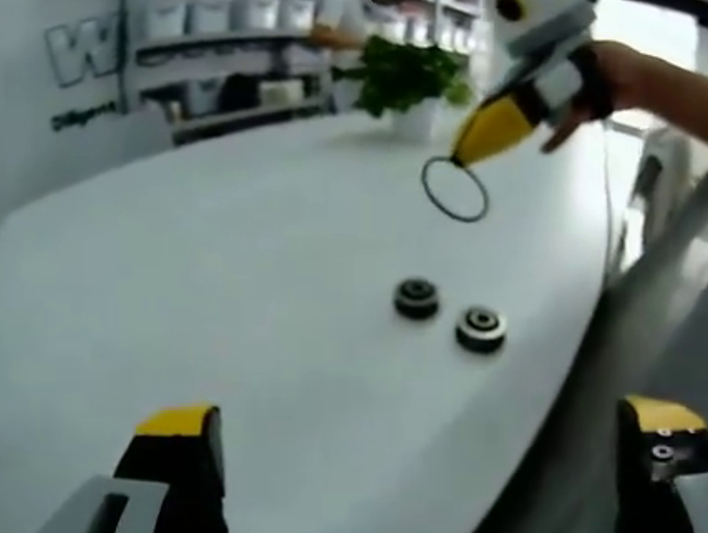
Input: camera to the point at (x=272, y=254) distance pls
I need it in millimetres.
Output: roughly 419 millimetres
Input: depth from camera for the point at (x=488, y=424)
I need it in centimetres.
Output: roughly 21.1 centimetres
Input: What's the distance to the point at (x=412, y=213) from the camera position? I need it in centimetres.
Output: roughly 50.7 centimetres
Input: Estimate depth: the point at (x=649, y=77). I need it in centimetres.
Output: roughly 18.0 centimetres
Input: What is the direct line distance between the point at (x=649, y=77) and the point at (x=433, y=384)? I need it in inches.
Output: roughly 12.2 inches
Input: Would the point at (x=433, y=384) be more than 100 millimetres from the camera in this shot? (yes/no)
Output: yes
